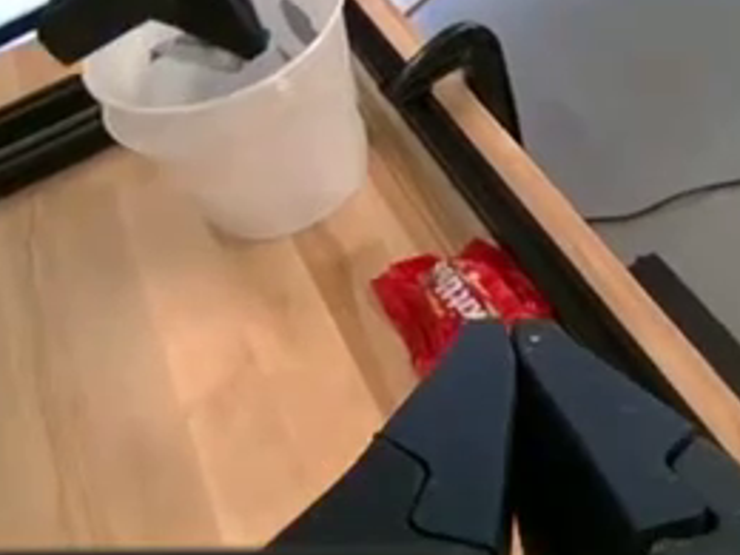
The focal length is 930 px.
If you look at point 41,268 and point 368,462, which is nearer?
point 368,462

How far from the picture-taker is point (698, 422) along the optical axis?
384mm

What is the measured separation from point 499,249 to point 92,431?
228 mm

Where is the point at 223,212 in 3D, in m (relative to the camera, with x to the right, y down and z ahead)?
(-0.080, -0.037, 0.517)

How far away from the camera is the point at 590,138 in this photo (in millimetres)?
1744

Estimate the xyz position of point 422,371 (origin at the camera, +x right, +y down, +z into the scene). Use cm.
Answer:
(2.6, 4.4, 45.0)

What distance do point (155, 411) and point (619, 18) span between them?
1.715 metres

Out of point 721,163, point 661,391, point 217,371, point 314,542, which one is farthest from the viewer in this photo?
point 721,163

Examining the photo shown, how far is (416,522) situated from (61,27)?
0.326 metres

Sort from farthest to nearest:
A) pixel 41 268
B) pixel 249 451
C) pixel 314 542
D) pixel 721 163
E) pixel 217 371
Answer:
pixel 721 163 > pixel 41 268 > pixel 217 371 > pixel 249 451 > pixel 314 542

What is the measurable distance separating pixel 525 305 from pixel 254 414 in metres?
0.143

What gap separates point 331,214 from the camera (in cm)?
53.8

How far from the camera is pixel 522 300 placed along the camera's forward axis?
1.474 ft

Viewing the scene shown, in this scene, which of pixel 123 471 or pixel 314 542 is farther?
pixel 123 471

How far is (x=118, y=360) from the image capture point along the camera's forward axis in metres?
0.512

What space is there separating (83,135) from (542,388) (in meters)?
0.593

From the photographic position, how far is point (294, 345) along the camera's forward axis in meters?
0.486

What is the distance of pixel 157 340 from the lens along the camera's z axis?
51.3cm

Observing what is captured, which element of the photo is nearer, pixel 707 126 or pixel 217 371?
pixel 217 371

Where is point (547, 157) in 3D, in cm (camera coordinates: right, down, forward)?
(34.4, -23.0, 174.3)

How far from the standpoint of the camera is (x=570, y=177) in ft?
5.564

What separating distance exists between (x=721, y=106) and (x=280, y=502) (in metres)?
1.514

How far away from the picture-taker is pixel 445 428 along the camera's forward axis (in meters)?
0.077
